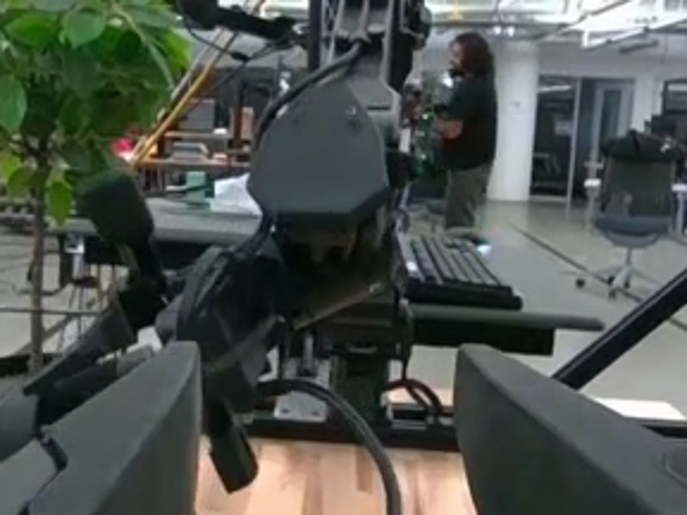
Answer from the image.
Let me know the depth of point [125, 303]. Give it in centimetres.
40.5 cm
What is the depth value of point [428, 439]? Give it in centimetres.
76.8 cm
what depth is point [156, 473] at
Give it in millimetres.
77 mm
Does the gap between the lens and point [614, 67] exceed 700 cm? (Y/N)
N
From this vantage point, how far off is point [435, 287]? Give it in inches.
43.3 in
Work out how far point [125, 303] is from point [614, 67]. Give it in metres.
5.244 m
